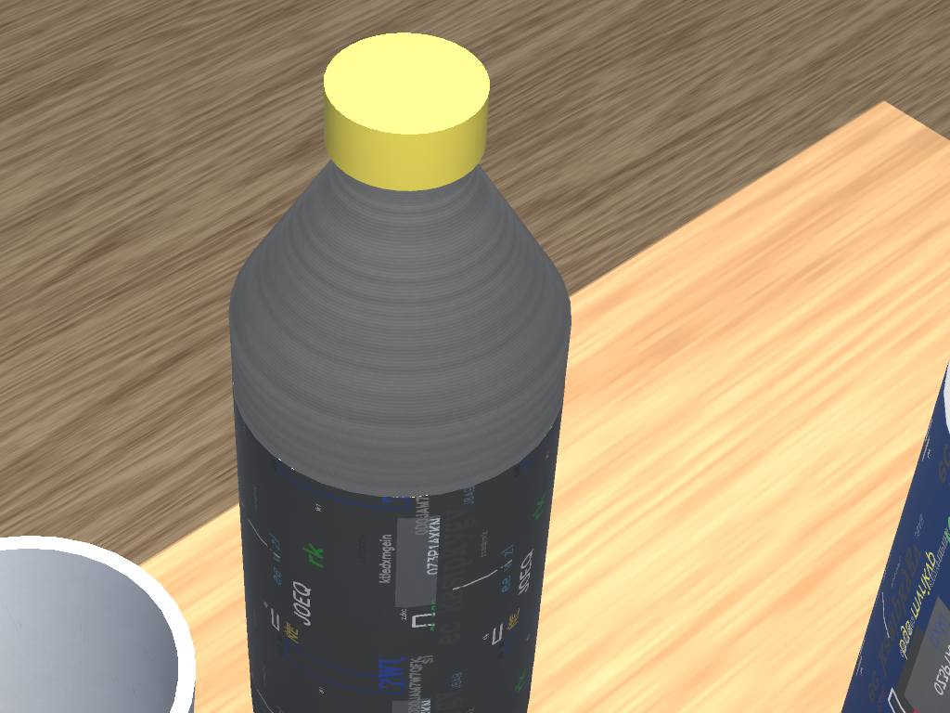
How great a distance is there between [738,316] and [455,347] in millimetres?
232

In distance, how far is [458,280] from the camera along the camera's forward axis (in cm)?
36.7

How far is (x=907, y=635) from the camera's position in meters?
0.37

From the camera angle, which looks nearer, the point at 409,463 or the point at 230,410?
the point at 409,463

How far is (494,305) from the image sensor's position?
372mm

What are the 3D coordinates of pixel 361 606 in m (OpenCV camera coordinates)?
(-0.024, 0.052, 0.410)

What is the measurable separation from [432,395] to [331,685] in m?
0.09

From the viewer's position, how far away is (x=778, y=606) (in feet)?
1.67

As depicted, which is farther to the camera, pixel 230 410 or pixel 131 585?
pixel 230 410

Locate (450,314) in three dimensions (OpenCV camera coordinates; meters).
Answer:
(-0.005, -0.008, 0.367)

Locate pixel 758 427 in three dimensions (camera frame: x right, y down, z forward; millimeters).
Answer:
(80, 20, 554)

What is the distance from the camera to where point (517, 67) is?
6.168ft

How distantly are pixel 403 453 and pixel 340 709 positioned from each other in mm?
88

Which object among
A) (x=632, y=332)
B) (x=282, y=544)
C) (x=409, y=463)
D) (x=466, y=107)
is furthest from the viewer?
(x=632, y=332)

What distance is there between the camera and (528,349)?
379 millimetres

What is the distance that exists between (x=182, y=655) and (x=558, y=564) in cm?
18.1

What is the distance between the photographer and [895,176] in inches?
25.02

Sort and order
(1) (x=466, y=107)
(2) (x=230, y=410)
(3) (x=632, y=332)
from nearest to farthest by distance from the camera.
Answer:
(1) (x=466, y=107), (3) (x=632, y=332), (2) (x=230, y=410)

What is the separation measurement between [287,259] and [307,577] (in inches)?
2.87

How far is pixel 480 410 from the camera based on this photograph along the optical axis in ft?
1.23

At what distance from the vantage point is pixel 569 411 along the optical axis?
1.821 ft

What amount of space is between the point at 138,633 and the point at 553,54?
5.154 feet

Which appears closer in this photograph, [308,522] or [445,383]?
[445,383]
